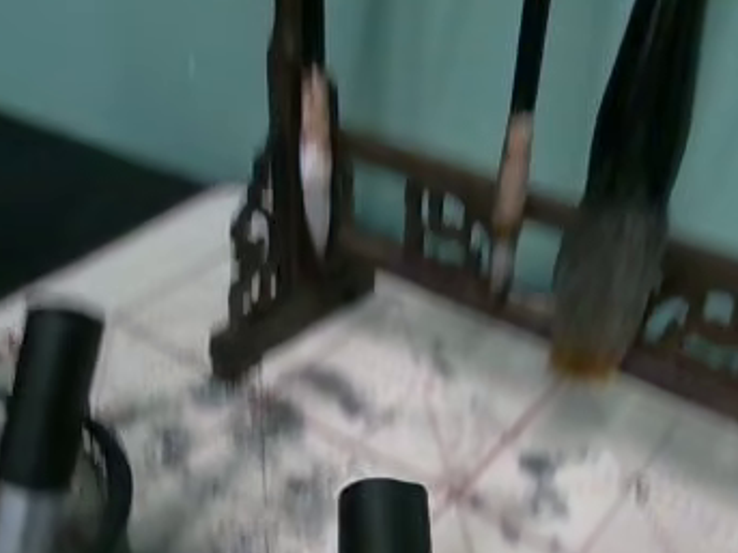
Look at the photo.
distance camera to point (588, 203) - 253 mm
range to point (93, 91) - 594 mm
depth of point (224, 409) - 299 mm
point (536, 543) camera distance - 254 mm
